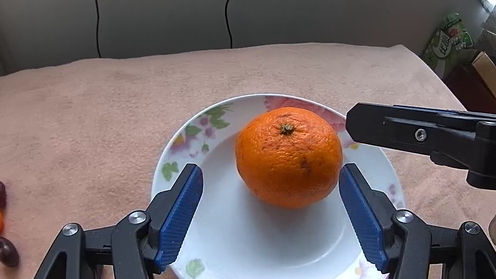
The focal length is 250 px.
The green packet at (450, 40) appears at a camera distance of 0.63 metres.
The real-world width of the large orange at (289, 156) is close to 0.07 metres.
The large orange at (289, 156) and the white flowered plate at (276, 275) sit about 0.08 metres from each other.
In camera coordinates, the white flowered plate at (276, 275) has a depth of 0.13 metres.
